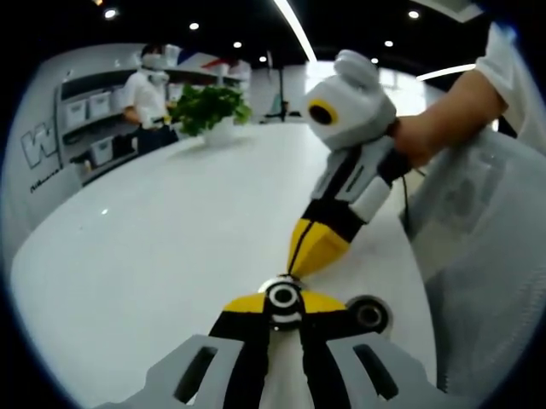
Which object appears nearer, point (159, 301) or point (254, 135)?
point (159, 301)

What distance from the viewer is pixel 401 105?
3430mm

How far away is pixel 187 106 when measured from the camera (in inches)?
22.65

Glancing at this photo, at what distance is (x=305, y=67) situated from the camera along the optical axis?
3.84m

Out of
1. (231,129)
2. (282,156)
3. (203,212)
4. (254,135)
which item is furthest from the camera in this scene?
(254,135)

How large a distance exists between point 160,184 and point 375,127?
46.0 centimetres

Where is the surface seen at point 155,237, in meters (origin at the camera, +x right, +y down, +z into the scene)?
(-0.174, 0.040, 0.211)

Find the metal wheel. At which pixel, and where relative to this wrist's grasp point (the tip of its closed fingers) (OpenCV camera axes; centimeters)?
[284, 300], offset (0.1, 0.9, 0.6)

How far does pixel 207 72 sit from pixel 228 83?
0.95 meters

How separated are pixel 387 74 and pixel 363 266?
550.0 cm

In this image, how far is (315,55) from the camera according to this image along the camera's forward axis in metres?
3.59

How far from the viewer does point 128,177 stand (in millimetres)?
480

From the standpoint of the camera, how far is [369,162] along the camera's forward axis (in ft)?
0.41

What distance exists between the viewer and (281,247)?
0.20 m

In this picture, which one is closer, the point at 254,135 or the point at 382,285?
the point at 382,285

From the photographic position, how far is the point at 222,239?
0.689 ft

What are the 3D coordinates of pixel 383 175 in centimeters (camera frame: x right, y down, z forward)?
(7.7, -2.5, 11.7)

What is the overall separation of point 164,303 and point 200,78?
11.573 ft
